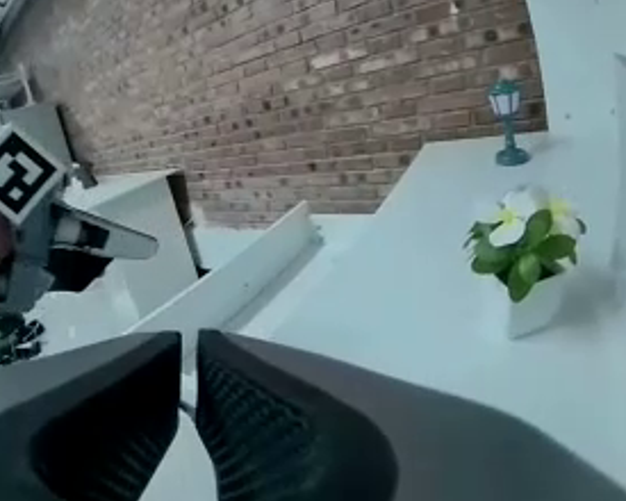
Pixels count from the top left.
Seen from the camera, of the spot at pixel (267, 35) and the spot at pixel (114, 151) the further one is the spot at pixel (114, 151).
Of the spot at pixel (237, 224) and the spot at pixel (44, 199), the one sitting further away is the spot at pixel (237, 224).
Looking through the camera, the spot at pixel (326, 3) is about 3.5 ft away.
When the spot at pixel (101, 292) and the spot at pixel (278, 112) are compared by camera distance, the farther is the spot at pixel (101, 292).
